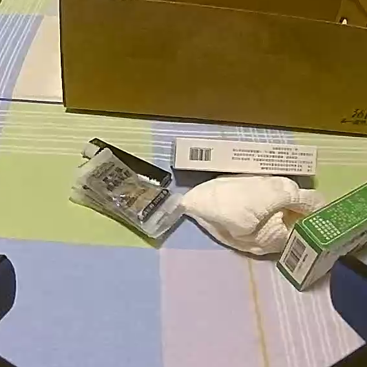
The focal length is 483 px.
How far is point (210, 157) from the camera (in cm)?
40.4
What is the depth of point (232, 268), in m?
0.362
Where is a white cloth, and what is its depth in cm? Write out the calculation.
Position in the image: (249, 210)
Edge pixels: (231, 246), (264, 176)
Apparent size = sqrt((264 - 231)**2 + (246 - 176)**2) = 77 px
Physical size ~ 6.0 cm
Depth = focal length * physical size / apparent size = 483 * 6.0 / 77 = 37.6 cm
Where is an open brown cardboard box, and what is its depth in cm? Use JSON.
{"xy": [233, 55], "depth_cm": 42.7}
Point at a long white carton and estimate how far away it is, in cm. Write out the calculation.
Position in the image: (245, 156)
Edge pixels: (174, 153), (316, 161)
Apparent size = sqrt((316 - 174)**2 + (161 - 153)**2) = 142 px
Physical size ~ 12.5 cm
Depth = focal length * physical size / apparent size = 483 * 12.5 / 142 = 42.5 cm
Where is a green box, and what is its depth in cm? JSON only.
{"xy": [346, 227], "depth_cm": 33.1}
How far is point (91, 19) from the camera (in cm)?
40.3
